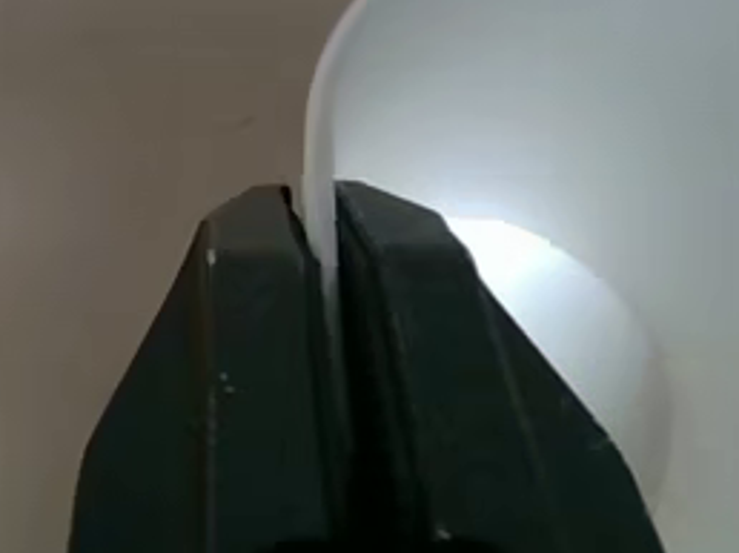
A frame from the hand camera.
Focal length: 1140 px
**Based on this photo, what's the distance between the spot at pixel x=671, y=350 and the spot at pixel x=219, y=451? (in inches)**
~4.4 inches

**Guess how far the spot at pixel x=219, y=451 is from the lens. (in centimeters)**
Estimated at 6.4 centimeters.

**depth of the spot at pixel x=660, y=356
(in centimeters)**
Its depth is about 16.6 centimeters.

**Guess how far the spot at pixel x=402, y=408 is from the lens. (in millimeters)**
Estimated at 68 millimeters.

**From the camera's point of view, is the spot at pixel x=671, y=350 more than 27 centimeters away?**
no

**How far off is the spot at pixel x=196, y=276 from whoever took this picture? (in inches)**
It's 3.0 inches away.

